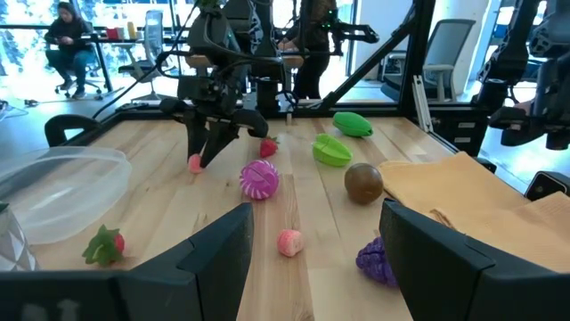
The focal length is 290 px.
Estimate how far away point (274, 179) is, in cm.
40.1
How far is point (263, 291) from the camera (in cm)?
27.2
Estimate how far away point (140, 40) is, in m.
3.606
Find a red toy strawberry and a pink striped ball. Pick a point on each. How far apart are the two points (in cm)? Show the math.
Red toy strawberry: pixel (103, 252), depth ≈ 28.7 cm
Pink striped ball: pixel (260, 175), depth ≈ 39.2 cm
Difference across the image ≈ 16.5 cm
Depth difference = 39.2 − 28.7 = 10.5 cm
Distance = √(difference across the image² + depth difference²) = √(16.5² + 10.5²) = 19.6 cm
